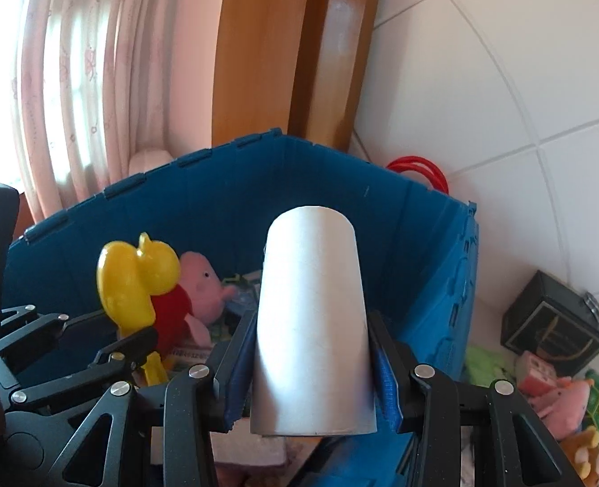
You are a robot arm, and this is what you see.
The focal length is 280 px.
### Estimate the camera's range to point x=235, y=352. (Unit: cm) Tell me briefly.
Depth: 9.0 cm.

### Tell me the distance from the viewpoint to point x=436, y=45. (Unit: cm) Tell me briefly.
44.4 cm from the camera.

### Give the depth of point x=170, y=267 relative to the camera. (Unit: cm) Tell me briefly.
Its depth is about 16.4 cm.

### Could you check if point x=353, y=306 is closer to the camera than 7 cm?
no

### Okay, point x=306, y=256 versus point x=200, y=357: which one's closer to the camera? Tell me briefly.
Going with point x=306, y=256.

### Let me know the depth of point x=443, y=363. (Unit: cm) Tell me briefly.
It's roughly 15.5 cm from the lens.

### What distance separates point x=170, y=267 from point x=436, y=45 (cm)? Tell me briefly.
That's roughly 66.1 cm.

